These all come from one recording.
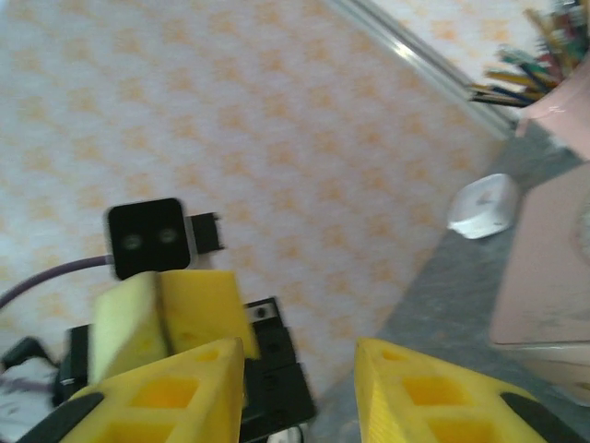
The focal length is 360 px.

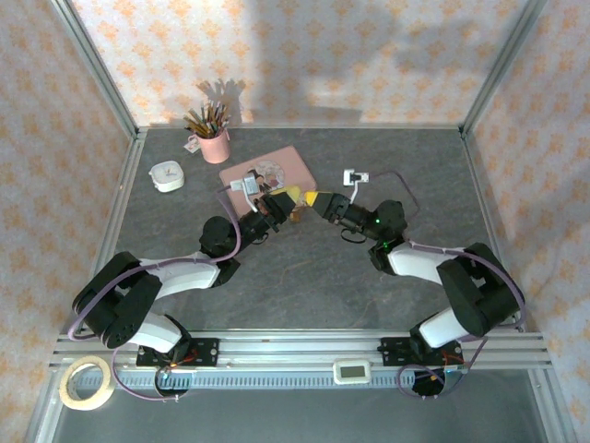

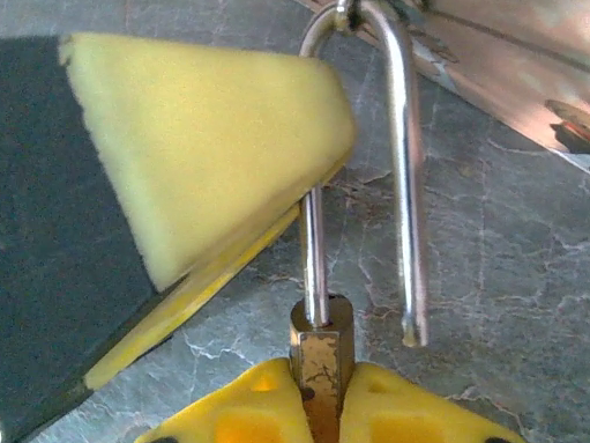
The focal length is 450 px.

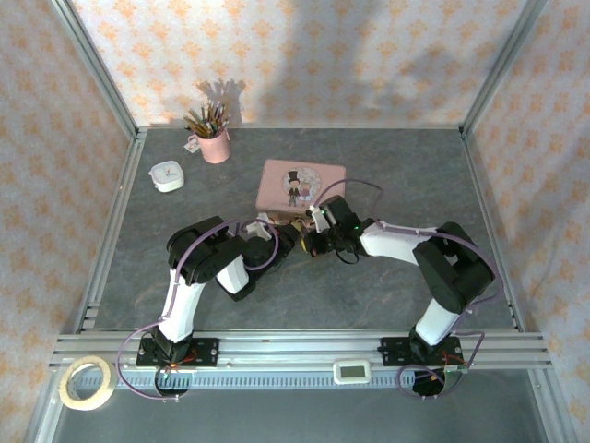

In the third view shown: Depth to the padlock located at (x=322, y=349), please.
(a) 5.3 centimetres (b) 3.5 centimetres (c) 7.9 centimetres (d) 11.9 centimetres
(c) 7.9 centimetres
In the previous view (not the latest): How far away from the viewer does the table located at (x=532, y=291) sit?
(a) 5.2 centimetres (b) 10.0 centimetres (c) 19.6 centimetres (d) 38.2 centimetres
(b) 10.0 centimetres
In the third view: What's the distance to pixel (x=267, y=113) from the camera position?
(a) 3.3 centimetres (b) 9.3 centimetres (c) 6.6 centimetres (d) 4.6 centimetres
(c) 6.6 centimetres
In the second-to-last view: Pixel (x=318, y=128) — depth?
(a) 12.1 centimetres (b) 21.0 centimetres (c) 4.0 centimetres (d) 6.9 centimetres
(d) 6.9 centimetres
